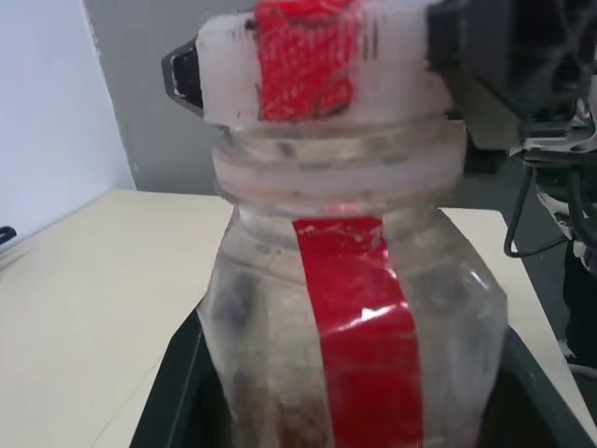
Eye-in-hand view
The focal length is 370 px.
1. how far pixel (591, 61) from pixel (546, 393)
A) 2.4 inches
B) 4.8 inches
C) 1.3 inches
A) 2.4 inches
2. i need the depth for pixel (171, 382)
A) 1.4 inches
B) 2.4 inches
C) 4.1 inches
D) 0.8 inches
B) 2.4 inches
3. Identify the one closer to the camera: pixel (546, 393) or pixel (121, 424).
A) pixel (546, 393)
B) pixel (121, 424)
A) pixel (546, 393)
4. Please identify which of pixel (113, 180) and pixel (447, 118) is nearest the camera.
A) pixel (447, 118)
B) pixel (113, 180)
A) pixel (447, 118)
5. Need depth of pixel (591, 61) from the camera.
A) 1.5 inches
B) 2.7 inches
B) 2.7 inches
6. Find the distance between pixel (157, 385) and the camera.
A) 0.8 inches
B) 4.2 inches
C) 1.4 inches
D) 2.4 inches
D) 2.4 inches
